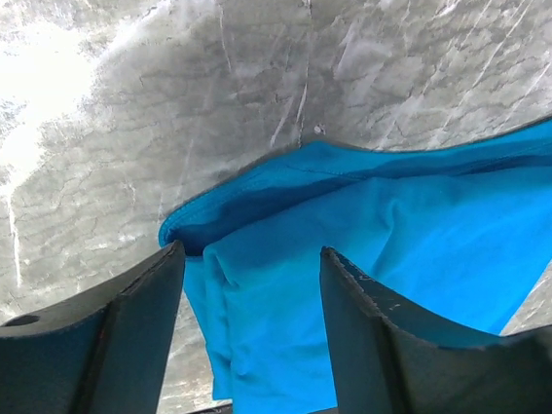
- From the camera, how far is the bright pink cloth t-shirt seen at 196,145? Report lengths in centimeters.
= Not in frame.
